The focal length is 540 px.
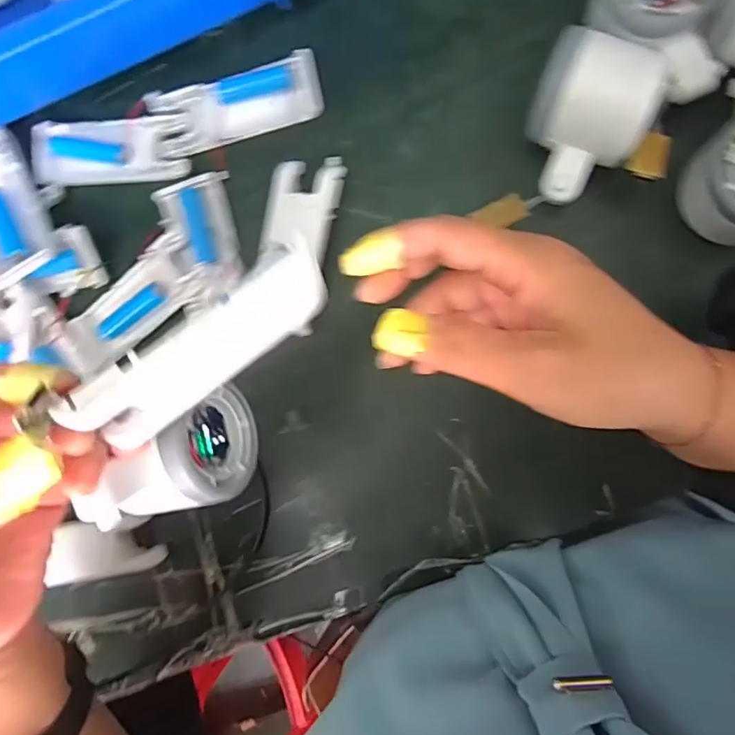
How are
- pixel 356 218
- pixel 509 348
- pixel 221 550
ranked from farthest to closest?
pixel 221 550 → pixel 356 218 → pixel 509 348

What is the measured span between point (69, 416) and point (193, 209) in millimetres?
203

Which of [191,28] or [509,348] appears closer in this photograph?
[509,348]

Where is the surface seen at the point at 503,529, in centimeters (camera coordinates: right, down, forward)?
(8.3, 9.8, 33.1)

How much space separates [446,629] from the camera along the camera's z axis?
0.902 ft

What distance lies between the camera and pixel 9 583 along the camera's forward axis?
0.23 m

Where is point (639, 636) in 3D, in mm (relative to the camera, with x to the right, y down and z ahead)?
(117, 115, 234)

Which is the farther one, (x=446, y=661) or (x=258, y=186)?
(x=258, y=186)

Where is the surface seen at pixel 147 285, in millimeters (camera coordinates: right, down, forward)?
(-143, -54, 359)

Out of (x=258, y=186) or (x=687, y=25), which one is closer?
(x=687, y=25)

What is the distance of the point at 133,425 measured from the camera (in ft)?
0.70

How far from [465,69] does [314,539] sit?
12.07 inches

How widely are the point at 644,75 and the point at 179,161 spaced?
0.909 feet

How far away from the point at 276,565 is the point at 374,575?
6.5cm

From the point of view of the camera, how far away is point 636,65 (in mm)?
249

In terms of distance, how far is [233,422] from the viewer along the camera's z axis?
27.6 cm

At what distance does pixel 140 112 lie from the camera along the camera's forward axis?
0.35 meters

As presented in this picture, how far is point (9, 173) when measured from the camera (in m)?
0.36

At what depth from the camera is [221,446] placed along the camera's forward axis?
10.46 inches

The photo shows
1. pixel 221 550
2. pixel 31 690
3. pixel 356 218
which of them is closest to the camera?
pixel 31 690

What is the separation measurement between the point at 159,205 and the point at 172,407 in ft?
0.64

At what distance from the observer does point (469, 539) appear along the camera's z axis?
335 millimetres

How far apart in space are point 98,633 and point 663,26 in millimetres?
502
